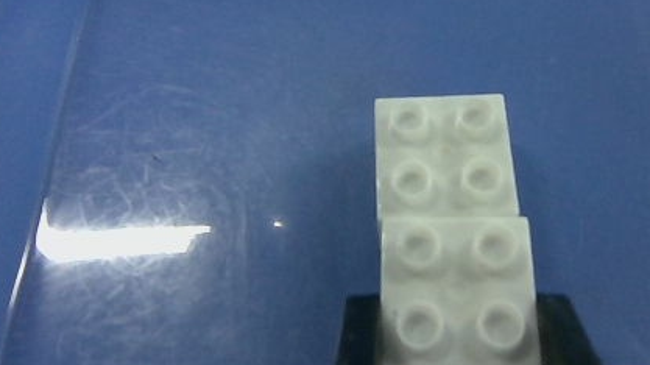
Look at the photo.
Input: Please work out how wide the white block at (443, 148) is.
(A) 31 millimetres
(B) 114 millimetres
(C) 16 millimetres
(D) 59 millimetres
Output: (A)
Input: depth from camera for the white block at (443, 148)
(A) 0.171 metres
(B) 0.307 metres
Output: (A)
